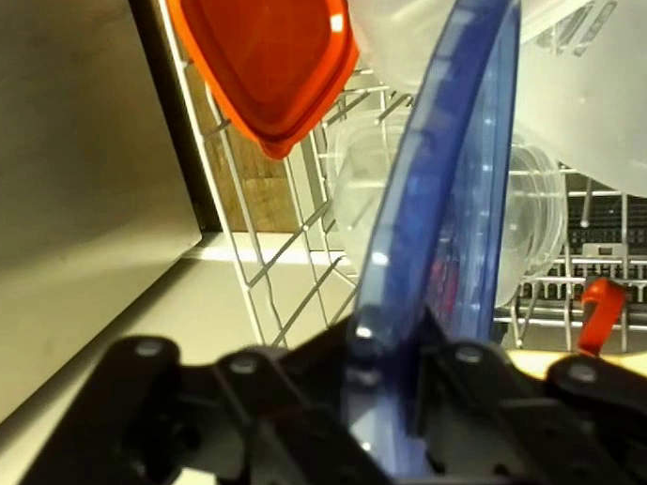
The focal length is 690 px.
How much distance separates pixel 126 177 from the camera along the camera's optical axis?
1114 mm

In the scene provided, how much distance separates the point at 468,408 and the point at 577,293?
0.483 metres

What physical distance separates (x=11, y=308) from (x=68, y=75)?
355 millimetres

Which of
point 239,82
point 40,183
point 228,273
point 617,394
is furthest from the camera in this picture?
point 228,273

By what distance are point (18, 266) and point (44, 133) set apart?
0.641 ft

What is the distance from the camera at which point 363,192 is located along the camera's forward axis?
51.4 cm

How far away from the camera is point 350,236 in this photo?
0.529 m

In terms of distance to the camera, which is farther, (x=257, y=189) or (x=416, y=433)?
(x=257, y=189)

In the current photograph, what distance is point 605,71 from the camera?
39.1 cm

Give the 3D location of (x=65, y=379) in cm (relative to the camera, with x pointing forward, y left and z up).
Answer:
(102.1, 39.6, -21.1)

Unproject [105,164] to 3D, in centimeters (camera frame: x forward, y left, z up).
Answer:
(106.6, 34.5, 12.4)

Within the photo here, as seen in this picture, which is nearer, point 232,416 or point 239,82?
point 232,416

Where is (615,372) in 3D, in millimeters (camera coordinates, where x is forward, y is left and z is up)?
(125, -51, -23)

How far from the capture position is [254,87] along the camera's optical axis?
0.455 metres

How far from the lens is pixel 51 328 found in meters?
0.954

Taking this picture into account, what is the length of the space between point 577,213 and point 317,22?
0.816ft

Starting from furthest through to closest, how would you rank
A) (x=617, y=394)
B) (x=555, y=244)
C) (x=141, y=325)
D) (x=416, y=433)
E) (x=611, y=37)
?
1. (x=141, y=325)
2. (x=555, y=244)
3. (x=611, y=37)
4. (x=617, y=394)
5. (x=416, y=433)

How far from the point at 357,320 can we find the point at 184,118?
3.917ft

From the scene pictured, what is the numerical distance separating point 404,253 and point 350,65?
40.7cm

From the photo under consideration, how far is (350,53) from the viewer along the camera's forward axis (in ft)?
1.736

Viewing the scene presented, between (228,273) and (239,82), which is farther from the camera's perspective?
(228,273)

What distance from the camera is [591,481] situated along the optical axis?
0.089 meters

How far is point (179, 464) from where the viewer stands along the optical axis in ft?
0.314
